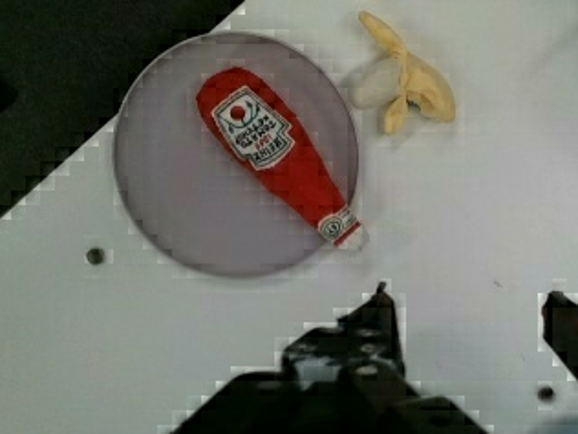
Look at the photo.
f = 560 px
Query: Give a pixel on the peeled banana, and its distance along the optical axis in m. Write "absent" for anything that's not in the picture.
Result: (406, 83), 0.555 meters
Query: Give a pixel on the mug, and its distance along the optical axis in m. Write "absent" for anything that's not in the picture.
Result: absent
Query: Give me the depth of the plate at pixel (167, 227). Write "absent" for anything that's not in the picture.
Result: Roughly 0.565 meters.
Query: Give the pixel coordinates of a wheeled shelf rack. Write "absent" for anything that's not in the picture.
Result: absent
